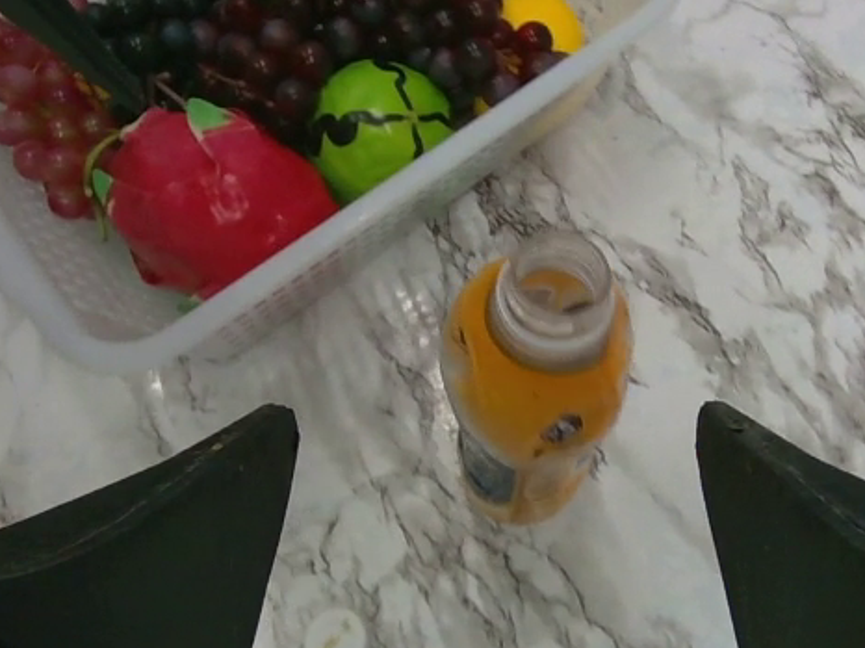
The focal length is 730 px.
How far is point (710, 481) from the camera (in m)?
0.139
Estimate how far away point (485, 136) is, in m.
0.331
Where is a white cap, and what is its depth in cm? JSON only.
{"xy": [338, 639], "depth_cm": 33.9}
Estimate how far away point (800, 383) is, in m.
0.399
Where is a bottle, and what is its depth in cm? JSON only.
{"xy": [537, 349], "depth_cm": 18.8}
